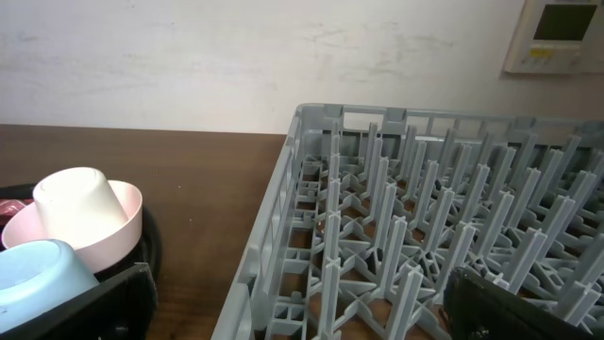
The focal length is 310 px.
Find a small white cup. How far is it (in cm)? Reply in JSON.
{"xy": [80, 211], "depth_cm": 29.4}
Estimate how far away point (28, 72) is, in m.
0.59
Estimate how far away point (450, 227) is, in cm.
35.7
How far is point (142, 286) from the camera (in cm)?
8.8
